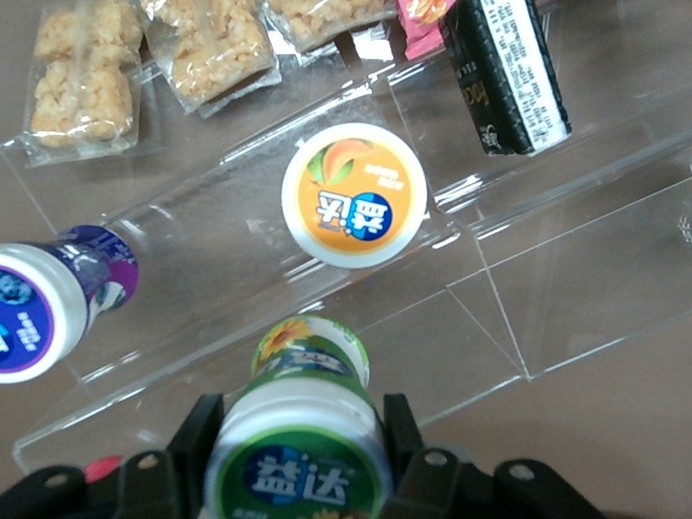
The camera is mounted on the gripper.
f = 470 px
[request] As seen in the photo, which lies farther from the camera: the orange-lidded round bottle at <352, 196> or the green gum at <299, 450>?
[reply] The orange-lidded round bottle sits farther back.
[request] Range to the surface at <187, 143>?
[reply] The camera is 327 mm from the surface at <187, 143>.
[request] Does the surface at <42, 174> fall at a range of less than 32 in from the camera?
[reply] Yes.
